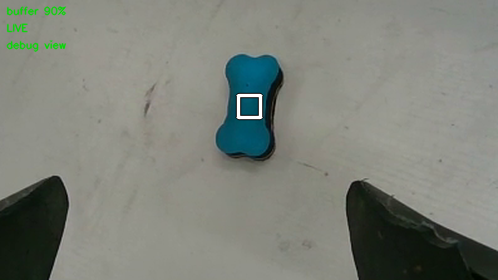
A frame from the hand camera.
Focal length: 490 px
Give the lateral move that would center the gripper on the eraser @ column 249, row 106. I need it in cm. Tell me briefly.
2.1 centimeters right.

